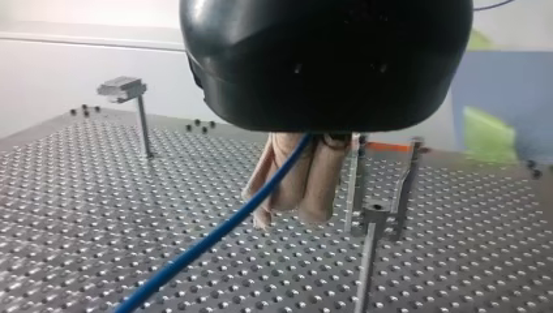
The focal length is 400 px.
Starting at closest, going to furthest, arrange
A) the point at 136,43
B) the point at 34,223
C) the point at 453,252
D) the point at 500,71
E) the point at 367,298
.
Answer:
the point at 367,298 → the point at 453,252 → the point at 34,223 → the point at 500,71 → the point at 136,43

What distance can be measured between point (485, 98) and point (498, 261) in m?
0.489

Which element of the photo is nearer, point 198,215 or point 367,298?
point 367,298

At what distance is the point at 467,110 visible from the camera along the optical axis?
633mm

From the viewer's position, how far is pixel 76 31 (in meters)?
1.289

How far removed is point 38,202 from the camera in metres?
0.462

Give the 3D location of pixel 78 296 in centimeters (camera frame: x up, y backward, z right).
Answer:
(-10.7, -33.3, -16.9)

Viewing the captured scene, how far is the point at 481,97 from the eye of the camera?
77.2cm

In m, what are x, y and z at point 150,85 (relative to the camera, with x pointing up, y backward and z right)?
(0.248, -1.182, -0.388)

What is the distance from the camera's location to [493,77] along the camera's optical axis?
822mm

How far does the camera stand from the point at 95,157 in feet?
1.869

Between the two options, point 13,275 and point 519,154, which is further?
point 519,154

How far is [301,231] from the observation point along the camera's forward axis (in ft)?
1.364

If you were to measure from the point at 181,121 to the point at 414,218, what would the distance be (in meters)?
0.432

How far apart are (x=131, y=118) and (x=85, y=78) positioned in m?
0.700

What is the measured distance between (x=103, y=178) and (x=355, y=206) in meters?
0.395

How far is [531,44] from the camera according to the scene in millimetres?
987

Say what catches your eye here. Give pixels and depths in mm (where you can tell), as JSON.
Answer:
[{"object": "clip", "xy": [373, 215], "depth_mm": 226}, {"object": "blue cable", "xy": [196, 251]}]
